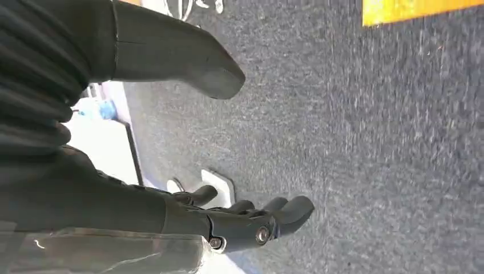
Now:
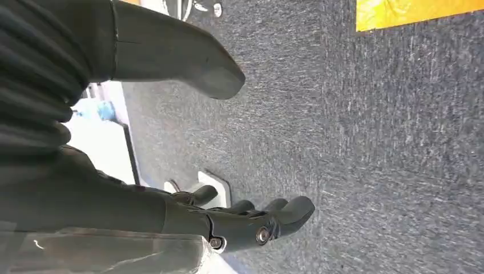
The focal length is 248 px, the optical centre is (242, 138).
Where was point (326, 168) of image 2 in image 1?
[332, 166]
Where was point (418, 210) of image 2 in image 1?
[427, 208]
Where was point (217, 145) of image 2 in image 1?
[220, 143]
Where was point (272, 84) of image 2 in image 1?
[276, 81]
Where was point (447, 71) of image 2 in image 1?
[458, 66]
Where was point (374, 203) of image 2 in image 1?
[381, 200]
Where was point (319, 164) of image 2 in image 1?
[325, 161]
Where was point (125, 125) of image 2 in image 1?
[127, 124]
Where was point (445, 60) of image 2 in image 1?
[456, 54]
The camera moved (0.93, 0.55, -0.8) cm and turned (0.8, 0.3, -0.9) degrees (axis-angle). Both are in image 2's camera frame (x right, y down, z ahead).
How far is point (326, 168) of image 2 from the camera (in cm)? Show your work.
Same point in image 1: (332, 166)
Lens distortion: small
Corrected for the turn = (332, 166) rotated by (-0.8, -0.3, 0.9) degrees = (330, 171)
Parallax in x = 330 − 326 = 4 px, too small to triangulate
Estimated depth ≈ 69.4 cm
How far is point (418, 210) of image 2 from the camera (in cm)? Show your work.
Same point in image 1: (427, 208)
Lens distortion: small
Corrected for the turn = (427, 208) rotated by (-0.8, -0.3, 0.9) degrees = (425, 214)
Parallax in x = 425 − 418 = 7 px, too small to triangulate
Estimated depth ≈ 53.0 cm
